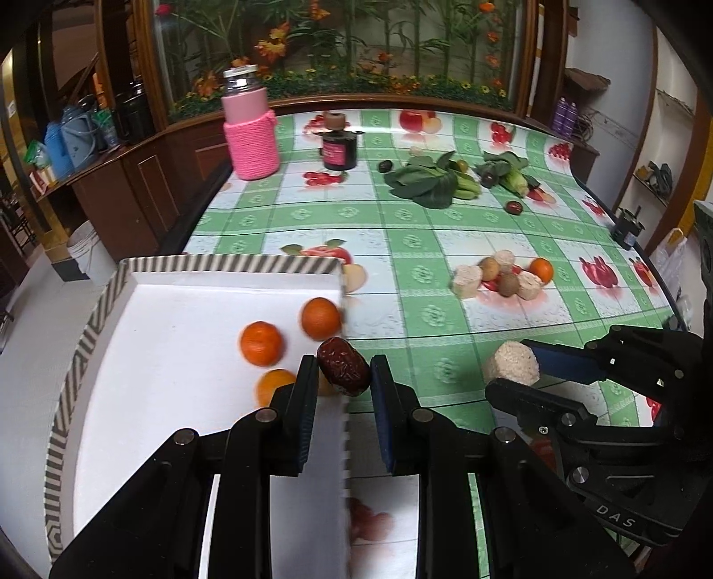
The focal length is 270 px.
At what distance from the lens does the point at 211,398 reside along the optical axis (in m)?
0.172

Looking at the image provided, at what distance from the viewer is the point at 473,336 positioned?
21.3 cm

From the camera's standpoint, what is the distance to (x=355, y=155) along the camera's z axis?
404 mm

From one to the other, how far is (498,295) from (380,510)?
21.6cm

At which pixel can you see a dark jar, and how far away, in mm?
(340,152), 383 mm

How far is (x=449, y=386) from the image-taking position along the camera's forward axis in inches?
7.31

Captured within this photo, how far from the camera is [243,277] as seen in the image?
0.758 ft

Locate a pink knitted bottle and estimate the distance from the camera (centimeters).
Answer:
(250, 133), 33.3 centimeters

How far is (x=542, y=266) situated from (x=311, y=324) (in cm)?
23.7

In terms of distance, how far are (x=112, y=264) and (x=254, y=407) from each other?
5.971ft

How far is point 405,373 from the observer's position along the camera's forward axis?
195 millimetres

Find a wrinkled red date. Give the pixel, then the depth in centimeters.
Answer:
[343, 366], 11.4 centimeters

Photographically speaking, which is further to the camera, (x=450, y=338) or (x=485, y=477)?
(x=450, y=338)

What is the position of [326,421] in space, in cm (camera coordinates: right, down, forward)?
(-1.2, 8.6, 16.9)

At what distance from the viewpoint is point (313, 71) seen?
93.0cm

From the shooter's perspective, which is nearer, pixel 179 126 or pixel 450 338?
pixel 450 338

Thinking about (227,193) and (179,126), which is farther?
(179,126)

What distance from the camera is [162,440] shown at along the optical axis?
0.144 m

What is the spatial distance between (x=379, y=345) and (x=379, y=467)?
94mm

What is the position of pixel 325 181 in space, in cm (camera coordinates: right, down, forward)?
(-2.6, -16.5, 38.4)

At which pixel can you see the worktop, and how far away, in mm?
[401,232], 301 mm
